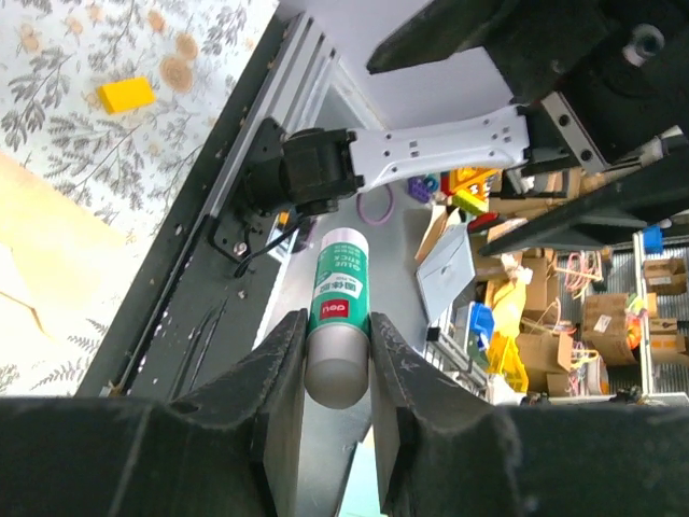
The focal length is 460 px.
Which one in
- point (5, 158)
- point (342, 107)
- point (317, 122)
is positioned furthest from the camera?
point (342, 107)

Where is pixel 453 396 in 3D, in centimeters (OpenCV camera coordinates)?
(2.0, 2.5, 8.5)

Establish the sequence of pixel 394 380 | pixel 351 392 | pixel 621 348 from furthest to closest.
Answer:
pixel 621 348, pixel 351 392, pixel 394 380

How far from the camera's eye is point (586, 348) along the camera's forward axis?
3.392 metres

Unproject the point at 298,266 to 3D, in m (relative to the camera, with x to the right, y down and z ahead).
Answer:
(-0.061, 0.011, 0.621)

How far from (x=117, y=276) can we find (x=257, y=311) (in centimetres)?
17.2

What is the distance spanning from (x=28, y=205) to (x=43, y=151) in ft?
0.165

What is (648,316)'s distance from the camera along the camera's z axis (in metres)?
3.487

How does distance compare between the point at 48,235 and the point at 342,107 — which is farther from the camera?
the point at 342,107

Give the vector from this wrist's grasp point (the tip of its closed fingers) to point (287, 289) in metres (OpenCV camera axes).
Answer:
(-0.071, 0.020, 0.452)

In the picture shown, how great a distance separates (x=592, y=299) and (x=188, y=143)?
381.3 centimetres

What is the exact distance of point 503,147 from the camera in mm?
493

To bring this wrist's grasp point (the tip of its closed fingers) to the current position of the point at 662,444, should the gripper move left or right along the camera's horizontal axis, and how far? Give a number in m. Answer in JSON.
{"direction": "right", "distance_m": 0.028}

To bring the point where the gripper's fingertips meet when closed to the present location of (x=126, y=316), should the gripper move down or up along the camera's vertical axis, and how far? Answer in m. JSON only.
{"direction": "down", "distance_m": 0.034}

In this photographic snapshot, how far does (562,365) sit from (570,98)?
3.205 m

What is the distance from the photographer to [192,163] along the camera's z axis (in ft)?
1.672

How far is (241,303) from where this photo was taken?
1.763 ft

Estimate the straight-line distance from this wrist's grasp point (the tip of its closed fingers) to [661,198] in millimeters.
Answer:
124

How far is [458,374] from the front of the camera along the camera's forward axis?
0.307 ft

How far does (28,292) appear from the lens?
36.7 cm

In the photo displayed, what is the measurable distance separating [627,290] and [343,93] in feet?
12.290

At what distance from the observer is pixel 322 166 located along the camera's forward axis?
46.9 centimetres

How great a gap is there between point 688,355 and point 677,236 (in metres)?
1.014

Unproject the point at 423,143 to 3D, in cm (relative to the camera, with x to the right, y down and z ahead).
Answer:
(8.3, -12.0, 48.5)

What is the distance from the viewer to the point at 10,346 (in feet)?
1.161

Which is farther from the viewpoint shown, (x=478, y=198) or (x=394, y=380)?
(x=478, y=198)

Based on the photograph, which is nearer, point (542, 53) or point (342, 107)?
point (542, 53)
